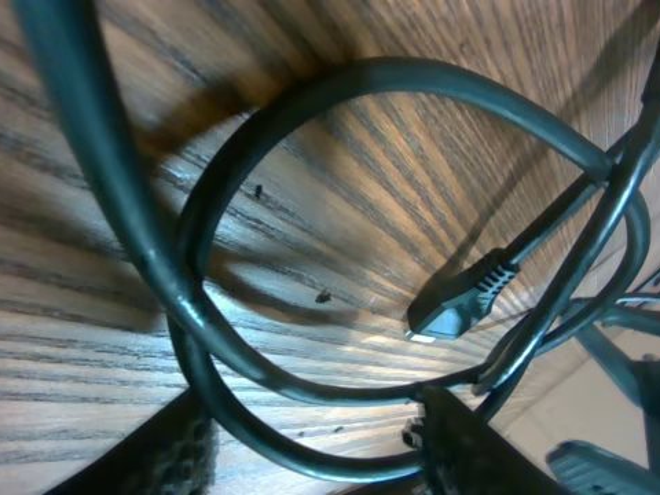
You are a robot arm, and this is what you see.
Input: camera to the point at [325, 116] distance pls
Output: 7.7 cm
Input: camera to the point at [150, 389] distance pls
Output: 10.5 cm
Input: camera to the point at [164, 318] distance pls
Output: 9.1 cm
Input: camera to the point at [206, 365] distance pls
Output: 8.6 cm
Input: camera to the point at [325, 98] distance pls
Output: 7.0 cm
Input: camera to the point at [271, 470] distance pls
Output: 20.2 cm
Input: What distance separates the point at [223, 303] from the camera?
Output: 9.8 cm
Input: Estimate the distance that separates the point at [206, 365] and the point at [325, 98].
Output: 5.4 cm
